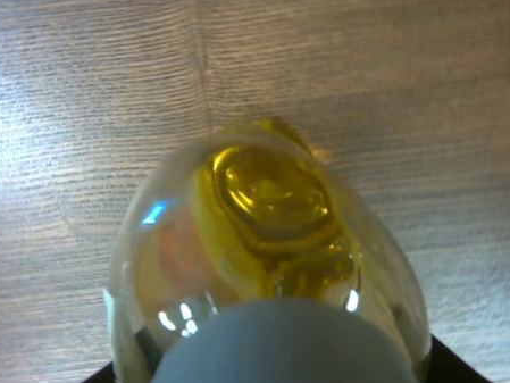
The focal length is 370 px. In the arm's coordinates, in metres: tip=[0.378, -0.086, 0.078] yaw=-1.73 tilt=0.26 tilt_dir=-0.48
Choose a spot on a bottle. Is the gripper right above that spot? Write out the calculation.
Bottle: at (289, 234)
Going straight down, the gripper lands at: (275, 225)
Error right in the image ~ 0.007 m
Error up in the image ~ -0.005 m
Image right, in the arm's axes = (cos(yaw), sin(yaw)) = (cos(-1.73), sin(-1.73)) = (-0.159, -0.987)
Image up, in the arm's axes = (-sin(yaw), cos(yaw)) = (0.987, -0.159)
Move = error right * image right + error up * image up = 0.007 * (-0.159, -0.987) + (-0.005) * (0.987, -0.159) = (-0.006, -0.006) m
New position = tip + move = (0.378, -0.086) + (-0.006, -0.006) = (0.372, -0.092) m
Distance to move = sqrt((-0.006)**2 + (-0.006)**2) = 0.008 m
Lined up (within 0.02 m)? 0.008 < 0.02, so yes
